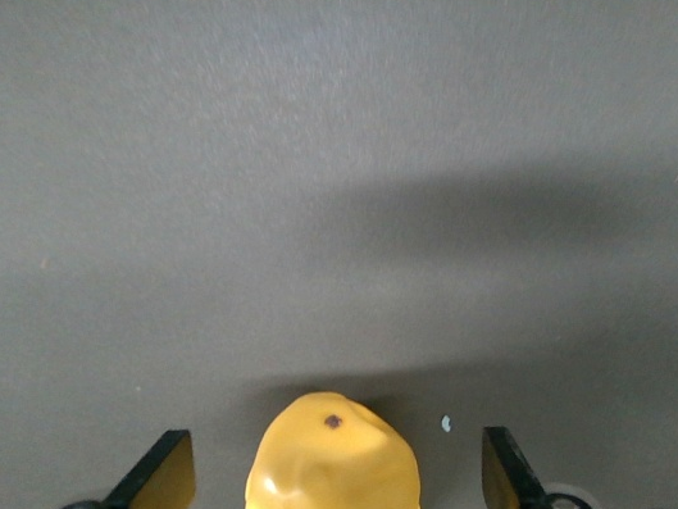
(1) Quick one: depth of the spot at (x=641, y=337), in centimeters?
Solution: Estimated at 16.7 cm.
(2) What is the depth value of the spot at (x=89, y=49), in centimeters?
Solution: Depth: 17.9 cm.
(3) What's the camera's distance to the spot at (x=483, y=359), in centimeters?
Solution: Somewhere near 17.8 cm.
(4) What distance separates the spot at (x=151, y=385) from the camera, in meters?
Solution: That's 0.202 m.
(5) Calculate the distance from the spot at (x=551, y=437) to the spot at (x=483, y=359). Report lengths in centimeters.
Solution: Somewhere around 4.1 cm.
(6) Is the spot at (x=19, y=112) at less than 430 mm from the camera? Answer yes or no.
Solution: yes
